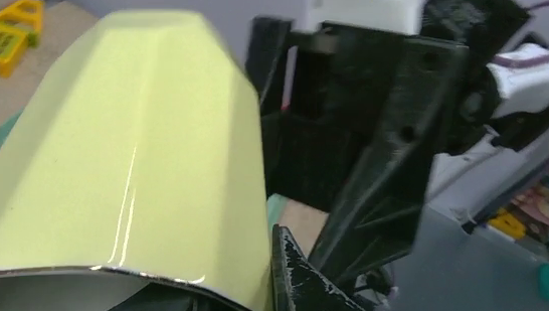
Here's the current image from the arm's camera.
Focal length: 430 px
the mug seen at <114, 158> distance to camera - 10.8 centimetres
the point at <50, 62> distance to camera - 79.9 centimetres
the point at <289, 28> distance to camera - 22.1 centimetres
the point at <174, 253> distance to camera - 9.7 centimetres
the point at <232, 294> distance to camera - 9.2 centimetres
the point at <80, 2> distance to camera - 97.0 centimetres
